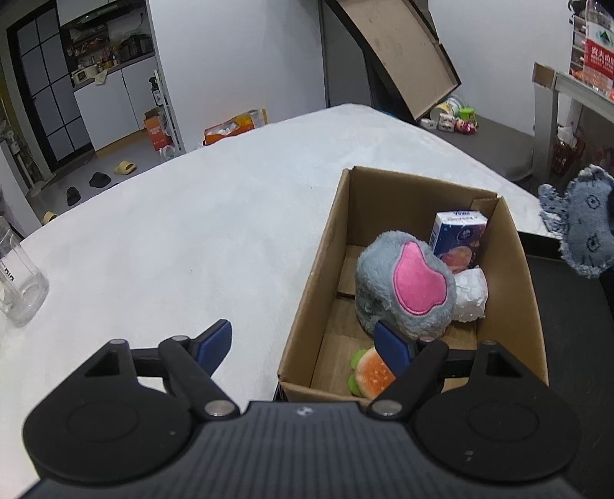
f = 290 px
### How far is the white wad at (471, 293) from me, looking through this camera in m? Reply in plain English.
The camera sees the white wad at (471, 293) at a depth of 0.204 metres.

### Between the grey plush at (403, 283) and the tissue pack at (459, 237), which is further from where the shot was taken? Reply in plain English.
Given the tissue pack at (459, 237) and the grey plush at (403, 283), the farther one from the lens is the tissue pack.

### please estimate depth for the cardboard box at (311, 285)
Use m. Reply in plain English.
The z-distance from the camera to the cardboard box at (311, 285) is 0.162 metres.

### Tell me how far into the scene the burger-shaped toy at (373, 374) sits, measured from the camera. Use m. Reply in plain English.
The burger-shaped toy at (373, 374) appears at a camera distance of 0.177 metres.

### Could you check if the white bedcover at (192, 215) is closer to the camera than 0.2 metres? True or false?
False

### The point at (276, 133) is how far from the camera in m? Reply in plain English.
The camera sees the point at (276, 133) at a depth of 0.592 metres.

